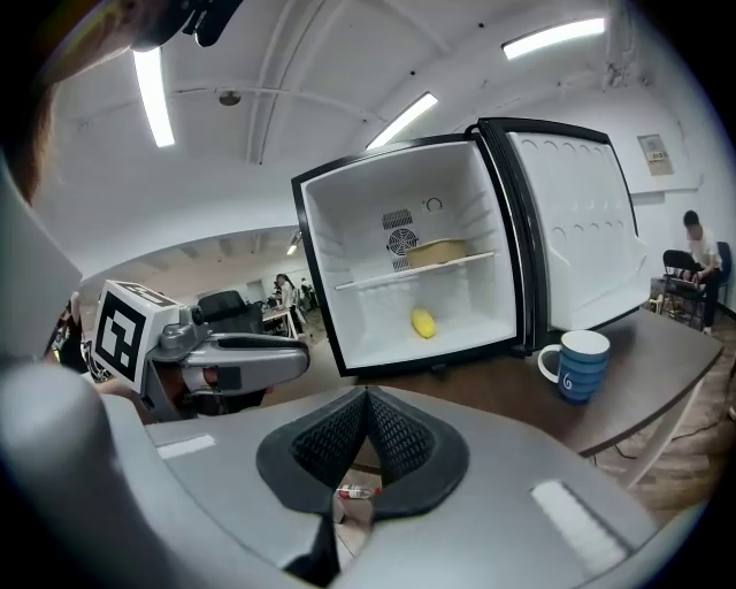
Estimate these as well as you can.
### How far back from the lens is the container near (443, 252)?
roughly 341 mm

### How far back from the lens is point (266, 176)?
roughly 2579 mm

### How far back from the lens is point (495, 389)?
roughly 244 mm

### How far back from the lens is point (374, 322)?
roughly 571 mm

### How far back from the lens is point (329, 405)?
roughly 78 mm

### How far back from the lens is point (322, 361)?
roughly 558 mm

